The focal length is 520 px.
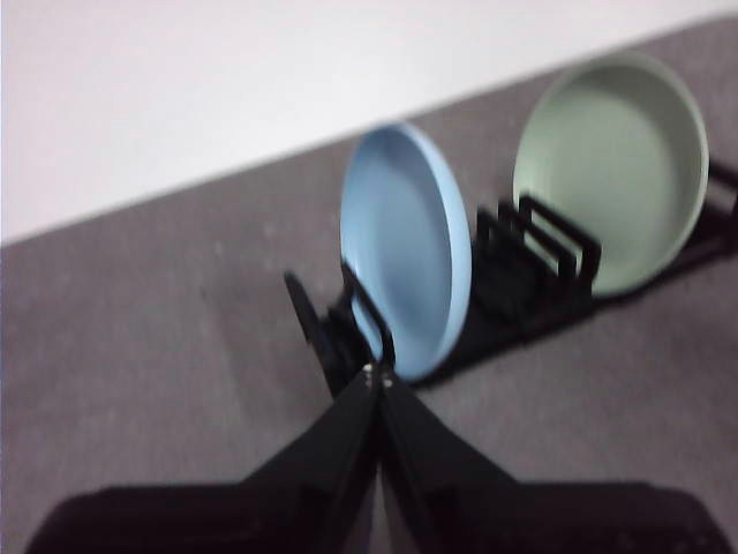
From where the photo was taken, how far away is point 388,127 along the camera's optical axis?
1.307 feet

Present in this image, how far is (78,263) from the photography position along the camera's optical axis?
0.672 m

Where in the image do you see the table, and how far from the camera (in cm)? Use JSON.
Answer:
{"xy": [151, 347], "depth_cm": 52.9}

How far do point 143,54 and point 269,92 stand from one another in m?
0.171

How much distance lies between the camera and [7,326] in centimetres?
59.7

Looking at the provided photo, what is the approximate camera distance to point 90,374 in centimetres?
51.4

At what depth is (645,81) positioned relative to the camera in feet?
1.409

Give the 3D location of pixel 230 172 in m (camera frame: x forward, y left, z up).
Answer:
(0.804, 0.226, 0.161)

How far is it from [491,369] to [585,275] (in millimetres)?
110

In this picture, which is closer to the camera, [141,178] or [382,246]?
[382,246]

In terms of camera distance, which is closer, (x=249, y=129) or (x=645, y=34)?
(x=249, y=129)

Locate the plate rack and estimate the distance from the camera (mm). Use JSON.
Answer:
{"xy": [542, 271], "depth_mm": 424}

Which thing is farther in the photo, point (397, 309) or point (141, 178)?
point (141, 178)

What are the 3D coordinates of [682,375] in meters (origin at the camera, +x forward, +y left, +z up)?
(0.401, -0.231, -0.075)

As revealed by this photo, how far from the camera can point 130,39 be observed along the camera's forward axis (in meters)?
0.679

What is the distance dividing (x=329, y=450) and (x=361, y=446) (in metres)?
0.011

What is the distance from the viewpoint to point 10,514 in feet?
1.338

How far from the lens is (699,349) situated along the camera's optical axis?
41.6 cm

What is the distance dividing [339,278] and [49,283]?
0.372m
